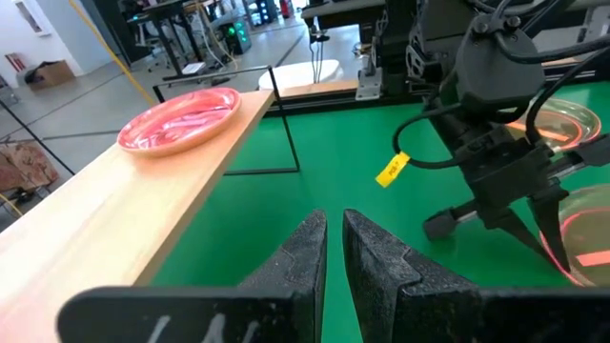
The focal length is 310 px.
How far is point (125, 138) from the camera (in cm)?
37.3
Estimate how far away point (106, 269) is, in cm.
22.6
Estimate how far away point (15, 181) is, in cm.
231.9
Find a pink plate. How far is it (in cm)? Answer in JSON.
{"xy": [185, 120], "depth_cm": 39.9}
